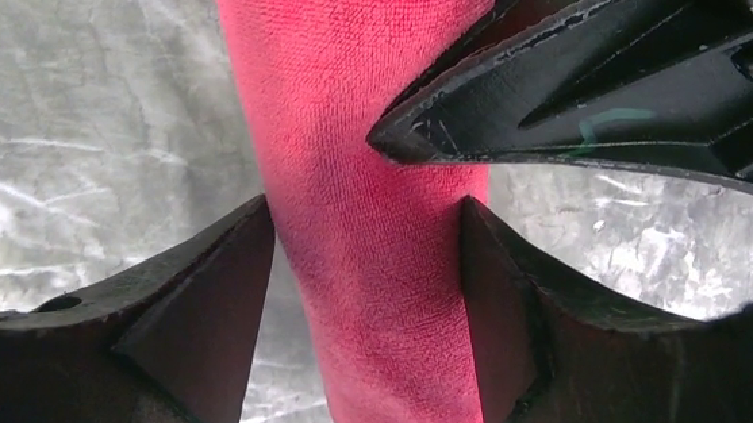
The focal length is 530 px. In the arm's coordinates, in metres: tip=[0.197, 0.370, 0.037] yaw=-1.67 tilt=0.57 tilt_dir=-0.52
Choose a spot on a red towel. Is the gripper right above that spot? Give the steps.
Red towel: pixel (345, 160)
Spot straight below the gripper: (363, 209)
Gap right in the picture ≈ -0.007 m
Gap up in the picture ≈ 0.021 m
Picture right, in the arm's axes = (cos(yaw), sin(yaw)) = (cos(-1.67), sin(-1.67)) = (-0.099, -0.995)
Picture up, in the arm's axes = (-sin(yaw), cos(yaw)) = (0.995, -0.099)
Move = gap right · picture right + gap up · picture up = -0.007 · (-0.099, -0.995) + 0.021 · (0.995, -0.099) = (0.022, 0.005) m
Goal = tip + move = (0.197, 0.370) + (0.022, 0.005) = (0.219, 0.375) m
Distance to move = √(0.022² + 0.005²) = 0.023 m
Lined up (within 0.02 m)? 0.023 ≥ 0.02, so no
